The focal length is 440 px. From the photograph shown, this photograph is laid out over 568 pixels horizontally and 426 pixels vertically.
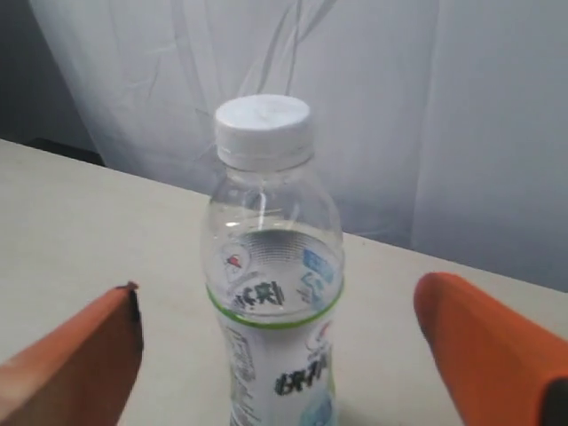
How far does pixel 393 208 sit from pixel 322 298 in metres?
0.33

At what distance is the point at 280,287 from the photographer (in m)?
0.18

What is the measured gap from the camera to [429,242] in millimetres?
498

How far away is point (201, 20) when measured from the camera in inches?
19.50

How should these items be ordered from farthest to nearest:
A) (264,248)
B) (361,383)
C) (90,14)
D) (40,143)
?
1. (40,143)
2. (90,14)
3. (361,383)
4. (264,248)

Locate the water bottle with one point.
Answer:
[271,267]

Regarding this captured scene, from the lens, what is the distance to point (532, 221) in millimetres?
434

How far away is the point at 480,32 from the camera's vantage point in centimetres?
37.8

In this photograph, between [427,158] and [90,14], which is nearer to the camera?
[427,158]

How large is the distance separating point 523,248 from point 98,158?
641 millimetres

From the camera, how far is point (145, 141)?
2.112 ft

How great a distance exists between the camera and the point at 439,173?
454 mm

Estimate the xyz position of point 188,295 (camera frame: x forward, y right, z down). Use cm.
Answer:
(42.0, -9.0, 9.8)

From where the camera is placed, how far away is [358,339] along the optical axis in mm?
381

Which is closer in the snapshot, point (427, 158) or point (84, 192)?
point (427, 158)

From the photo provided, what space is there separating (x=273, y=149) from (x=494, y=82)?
0.31 meters

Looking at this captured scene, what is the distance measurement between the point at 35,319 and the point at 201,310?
145 millimetres

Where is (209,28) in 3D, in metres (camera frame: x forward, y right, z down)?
(0.497, -0.084, -0.187)
